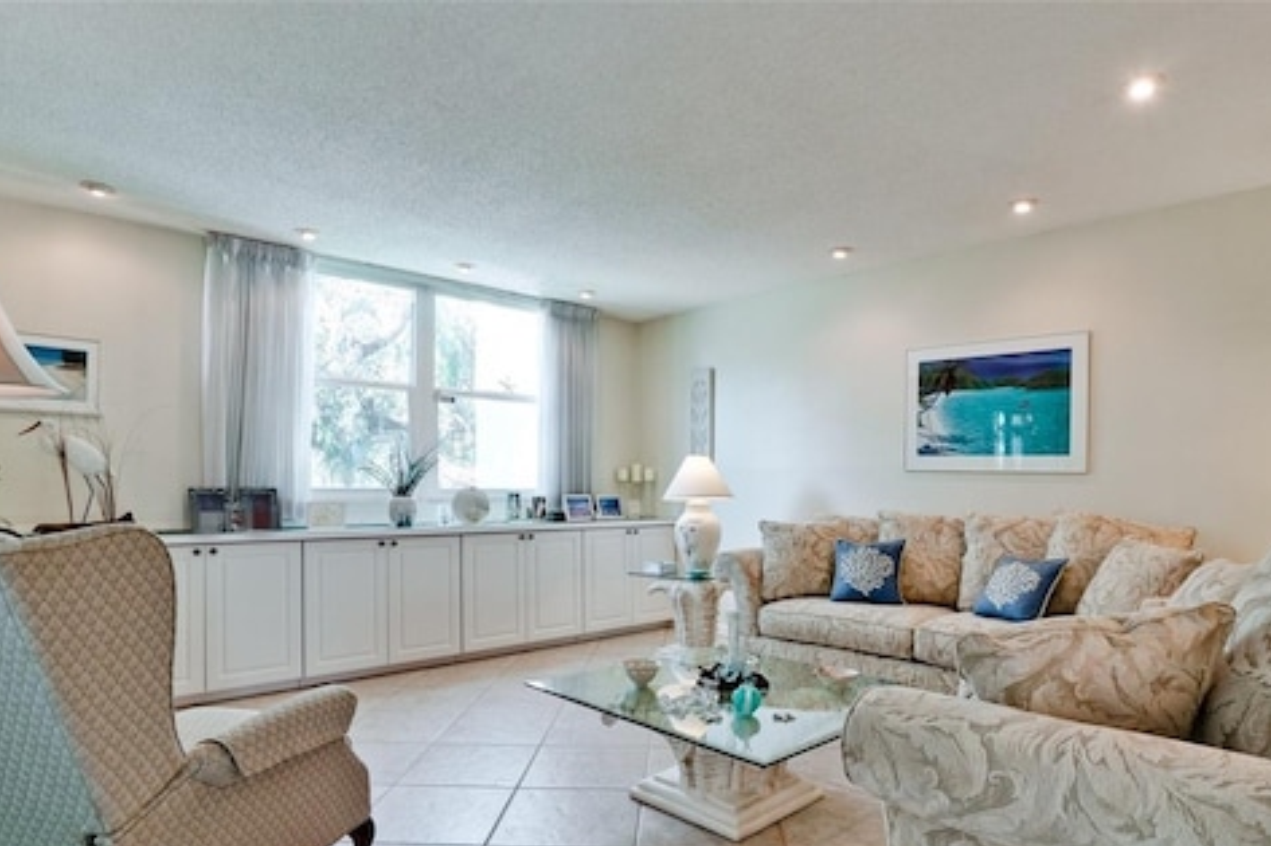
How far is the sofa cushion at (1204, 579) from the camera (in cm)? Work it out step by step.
Endpoints: (1166, 602), (1252, 564)
Actual span ~ 23.0 cm
Apparent span = sqrt((1252 - 1166)**2 + (602 - 564)**2) = 94 px
Focal length ~ 740 px
Distance = focal length * actual span / apparent span = 740 * 23.0 / 94 = 181.1 cm
